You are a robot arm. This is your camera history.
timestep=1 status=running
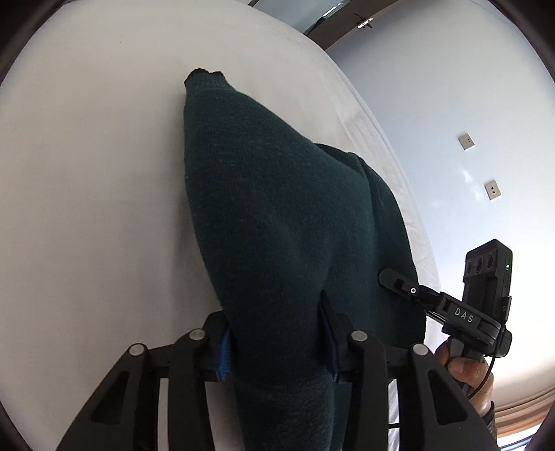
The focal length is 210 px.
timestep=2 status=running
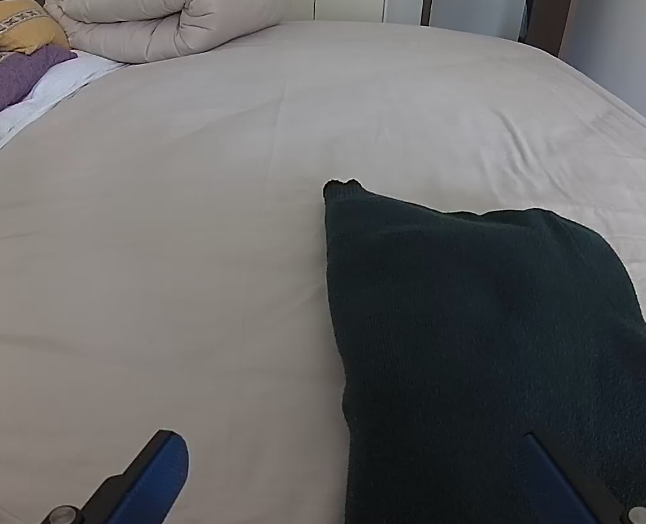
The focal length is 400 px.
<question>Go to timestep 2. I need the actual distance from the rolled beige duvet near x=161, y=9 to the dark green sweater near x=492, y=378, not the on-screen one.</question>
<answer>122.1cm</answer>
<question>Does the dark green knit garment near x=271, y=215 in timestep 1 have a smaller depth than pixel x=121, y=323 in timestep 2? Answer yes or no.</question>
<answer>yes</answer>
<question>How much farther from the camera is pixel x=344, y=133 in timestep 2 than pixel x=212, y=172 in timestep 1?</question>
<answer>41.5cm</answer>
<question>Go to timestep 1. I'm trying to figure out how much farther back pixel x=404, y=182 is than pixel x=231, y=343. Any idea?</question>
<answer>37.8cm</answer>
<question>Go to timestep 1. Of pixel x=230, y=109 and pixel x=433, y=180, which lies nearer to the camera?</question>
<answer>pixel x=230, y=109</answer>
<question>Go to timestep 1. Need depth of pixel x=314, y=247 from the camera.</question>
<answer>12.3cm</answer>
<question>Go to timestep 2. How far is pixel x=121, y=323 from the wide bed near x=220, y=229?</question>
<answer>13.0cm</answer>
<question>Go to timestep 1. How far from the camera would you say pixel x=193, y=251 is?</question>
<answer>14.0cm</answer>
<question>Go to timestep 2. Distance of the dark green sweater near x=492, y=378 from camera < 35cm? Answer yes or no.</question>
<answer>yes</answer>
